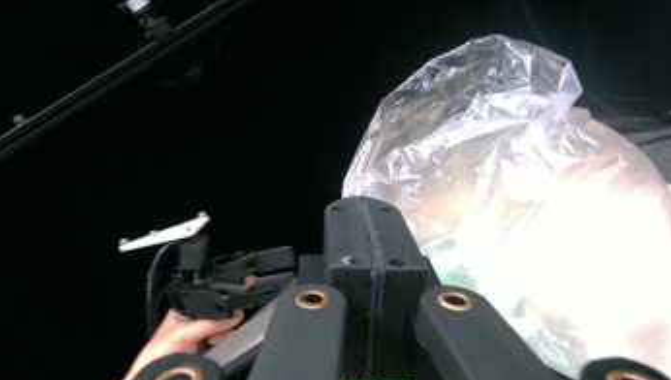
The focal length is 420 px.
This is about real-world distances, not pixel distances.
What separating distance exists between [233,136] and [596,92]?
1.306 metres

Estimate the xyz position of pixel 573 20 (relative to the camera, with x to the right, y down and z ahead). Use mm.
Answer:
(746, -534, 1369)

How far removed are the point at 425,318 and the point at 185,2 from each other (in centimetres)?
101.3

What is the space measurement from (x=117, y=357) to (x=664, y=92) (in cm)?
186.9

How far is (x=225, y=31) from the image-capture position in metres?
0.983

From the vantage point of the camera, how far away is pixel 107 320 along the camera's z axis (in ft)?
3.452

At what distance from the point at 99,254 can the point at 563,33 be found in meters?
1.512

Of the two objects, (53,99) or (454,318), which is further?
(53,99)

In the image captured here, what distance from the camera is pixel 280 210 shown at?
3.893 ft

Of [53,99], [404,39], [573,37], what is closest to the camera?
[53,99]

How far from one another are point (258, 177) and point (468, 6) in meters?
0.798

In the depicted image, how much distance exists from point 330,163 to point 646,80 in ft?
3.630

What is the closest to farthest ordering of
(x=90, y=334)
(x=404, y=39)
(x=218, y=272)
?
1. (x=218, y=272)
2. (x=90, y=334)
3. (x=404, y=39)

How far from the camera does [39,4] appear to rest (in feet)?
2.615

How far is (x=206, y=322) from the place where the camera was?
1.291 feet

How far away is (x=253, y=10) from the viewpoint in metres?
0.996

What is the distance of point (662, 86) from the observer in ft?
4.697

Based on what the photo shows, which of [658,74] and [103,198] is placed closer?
[103,198]

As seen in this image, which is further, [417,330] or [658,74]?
[658,74]

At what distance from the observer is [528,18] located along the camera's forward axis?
4.274ft

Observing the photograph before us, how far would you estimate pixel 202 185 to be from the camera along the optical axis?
3.495ft

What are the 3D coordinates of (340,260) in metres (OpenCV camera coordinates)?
(0.001, 0.014, 0.083)

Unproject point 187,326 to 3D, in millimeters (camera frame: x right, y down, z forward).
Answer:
(-143, 131, 395)
